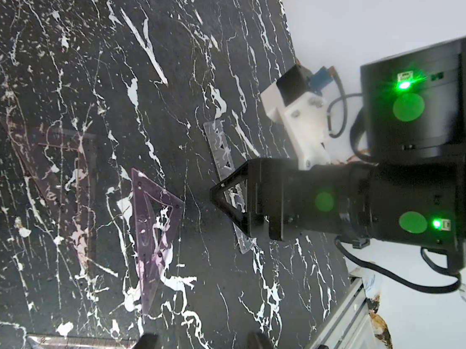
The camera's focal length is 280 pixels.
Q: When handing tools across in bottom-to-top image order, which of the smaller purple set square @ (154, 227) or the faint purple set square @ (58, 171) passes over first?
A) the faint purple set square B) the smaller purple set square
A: B)
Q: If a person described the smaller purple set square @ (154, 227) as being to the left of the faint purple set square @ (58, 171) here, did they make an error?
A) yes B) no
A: A)
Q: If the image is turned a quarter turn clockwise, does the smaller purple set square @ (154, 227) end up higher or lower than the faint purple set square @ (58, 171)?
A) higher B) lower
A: B)
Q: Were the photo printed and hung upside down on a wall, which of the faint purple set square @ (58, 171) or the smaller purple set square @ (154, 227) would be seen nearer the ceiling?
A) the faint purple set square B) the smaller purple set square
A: B)
